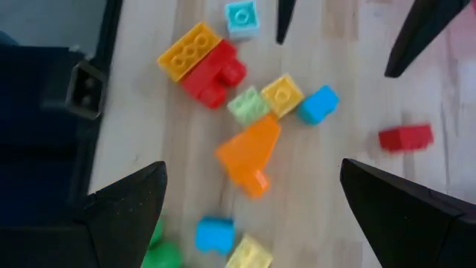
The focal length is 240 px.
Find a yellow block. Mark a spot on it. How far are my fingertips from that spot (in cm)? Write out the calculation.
Where the fingertips would meet: at (260, 174), depth: about 10.9 cm
Yellow block: at (190, 48), depth: about 24.9 cm
Ahead = object depth - fingertip depth = 24.9 - 10.9 = 14.0 cm
Right of the fingertips: about -5.8 cm
Down from the fingertips: about -10.5 cm
Distance = sqrt(ahead^2 + right^2 + down^2) = sqrt(14.0^2 + (-5.8)^2 + (-10.5)^2) = 18.4 cm
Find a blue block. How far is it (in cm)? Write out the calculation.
Position in the image: (216, 228)
Edges: (196, 232), (233, 238)
Size in pixels = sqrt((233 - 196)^2 + (238 - 232)^2) = 37 px
Real size: about 3.2 cm
Depth = focal length * real size / size in pixels = 240 * 3.2 / 37 = 20.8 cm
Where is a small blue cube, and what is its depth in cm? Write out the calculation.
Position in the image: (317, 105)
Edges: (302, 119), (333, 92)
Size in pixels = sqrt((333 - 302)^2 + (119 - 92)^2) = 41 px
Real size: about 3.9 cm
Depth = focal length * real size / size in pixels = 240 * 3.9 / 41 = 22.8 cm
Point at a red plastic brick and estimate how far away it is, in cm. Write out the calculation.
Position in the image: (409, 138)
Edges: (404, 126), (407, 150)
Size in pixels = sqrt((407 - 404)^2 + (150 - 126)^2) = 24 px
Real size: about 2.3 cm
Depth = focal length * real size / size in pixels = 240 * 2.3 / 24 = 23.0 cm
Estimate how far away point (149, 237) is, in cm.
9.1
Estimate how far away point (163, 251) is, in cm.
21.3
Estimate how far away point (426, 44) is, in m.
0.114
